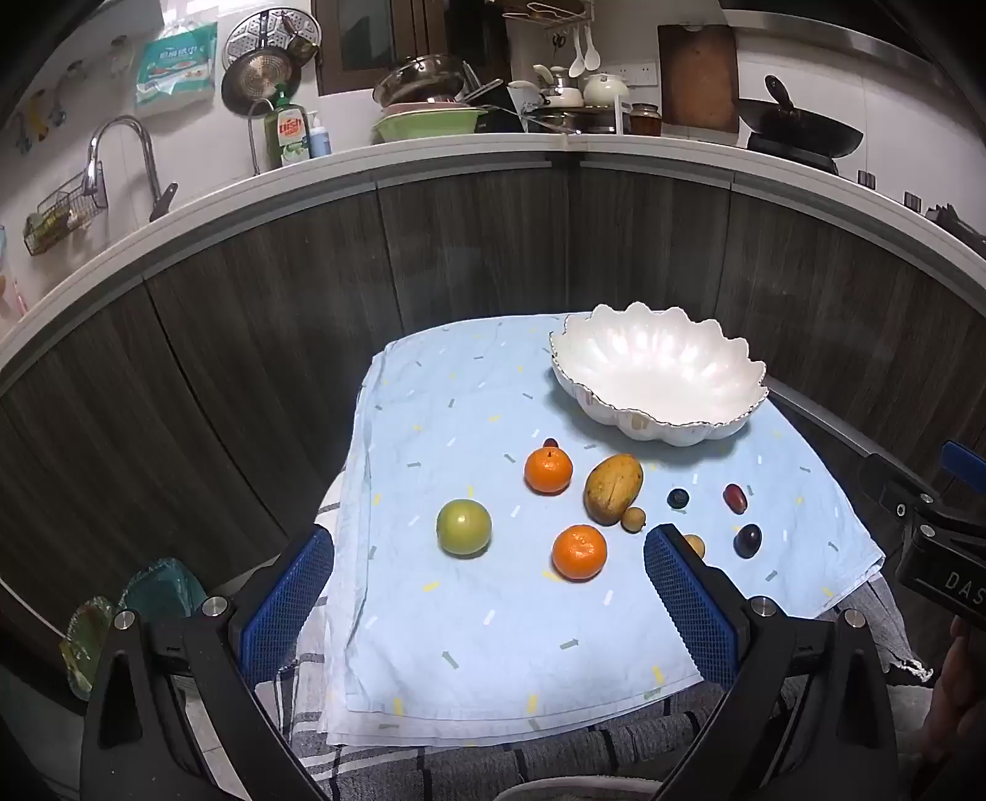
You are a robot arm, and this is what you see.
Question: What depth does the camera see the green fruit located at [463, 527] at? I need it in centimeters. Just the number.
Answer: 29.3

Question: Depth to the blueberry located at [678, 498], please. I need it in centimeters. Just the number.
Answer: 32.4

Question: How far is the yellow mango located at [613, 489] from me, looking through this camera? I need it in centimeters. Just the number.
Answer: 32.1

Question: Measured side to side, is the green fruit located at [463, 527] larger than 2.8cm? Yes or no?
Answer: Yes.

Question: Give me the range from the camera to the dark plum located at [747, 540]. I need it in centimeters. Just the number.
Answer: 26.6

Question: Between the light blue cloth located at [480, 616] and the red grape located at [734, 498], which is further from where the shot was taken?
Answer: red grape

